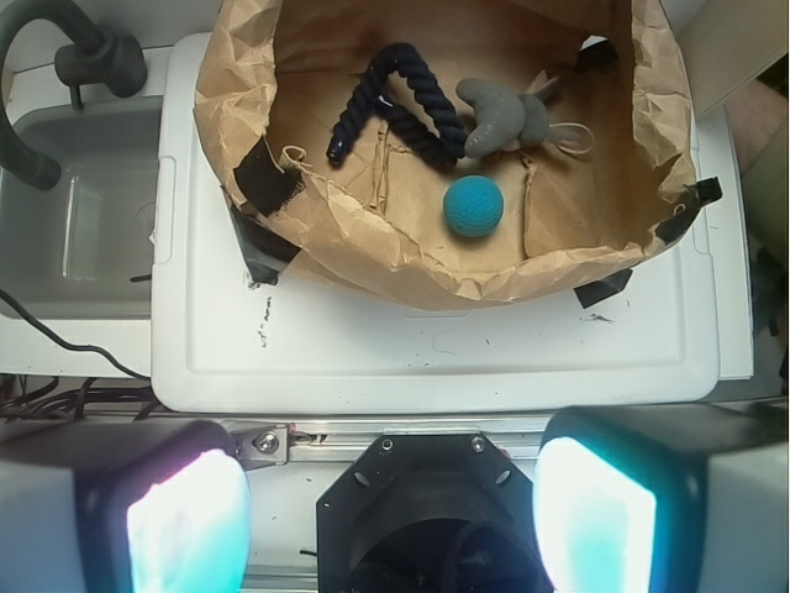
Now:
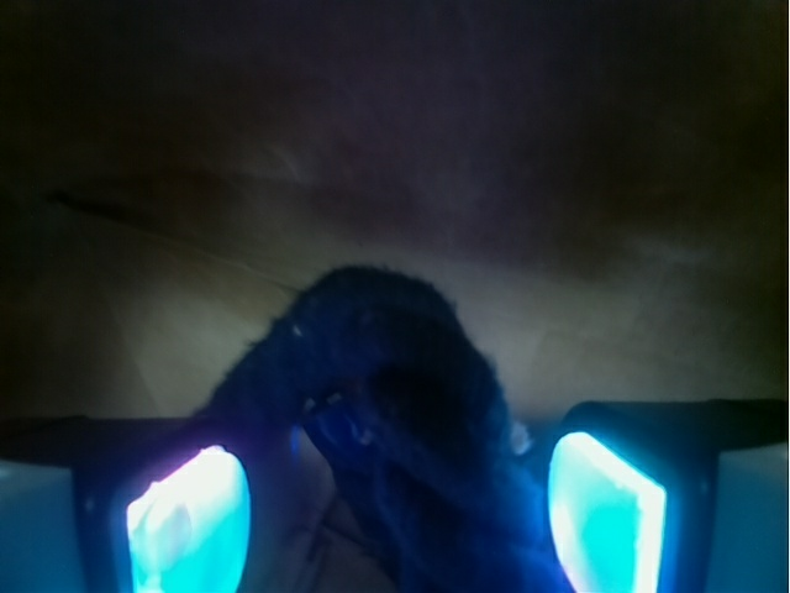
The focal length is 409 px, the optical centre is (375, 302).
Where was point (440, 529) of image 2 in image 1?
[418, 125]
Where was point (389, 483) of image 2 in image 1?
[401, 117]
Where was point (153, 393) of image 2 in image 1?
[323, 120]
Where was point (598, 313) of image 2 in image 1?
[446, 64]
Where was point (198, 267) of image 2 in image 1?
[327, 81]
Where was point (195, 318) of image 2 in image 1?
[330, 95]
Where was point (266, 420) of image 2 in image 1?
[362, 111]
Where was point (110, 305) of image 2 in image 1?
[300, 100]
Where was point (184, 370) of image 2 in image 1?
[331, 111]
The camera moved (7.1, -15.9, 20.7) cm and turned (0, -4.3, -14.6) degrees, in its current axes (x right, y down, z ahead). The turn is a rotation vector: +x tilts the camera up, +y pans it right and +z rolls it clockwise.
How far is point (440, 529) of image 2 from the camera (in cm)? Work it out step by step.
In image 1: (418, 125)
Lens distortion: small
Without the rotation = (418, 125) rotated by (0, 4.3, 14.6) degrees = (493, 143)
Parallax in y = 143 - 529 = -386 px
Pixels from centre = 143 - 302 = -159 px
Depth = (focal length * move down - pixels from centre * move ahead) / parallax = (409 * (-15.9) - (-159) * 20.7) / (-386) = (-6503.1 - (-3291.3)) / (-386) = -3211.8 / (-386) = 8.3 cm
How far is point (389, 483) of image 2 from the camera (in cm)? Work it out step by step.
In image 1: (401, 117)
Lens distortion: small
Without the rotation = (401, 117) rotated by (0, 4.3, 14.6) degrees = (478, 131)
Parallax in y = 131 - 483 = -352 px
Pixels from centre = 131 - 302 = -171 px
Depth = (focal length * move down - pixels from centre * move ahead) / parallax = (409 * (-15.9) - (-171) * 20.7) / (-352) = (-6503.1 - (-3539.7)) / (-352) = -2963.4 / (-352) = 8.4 cm
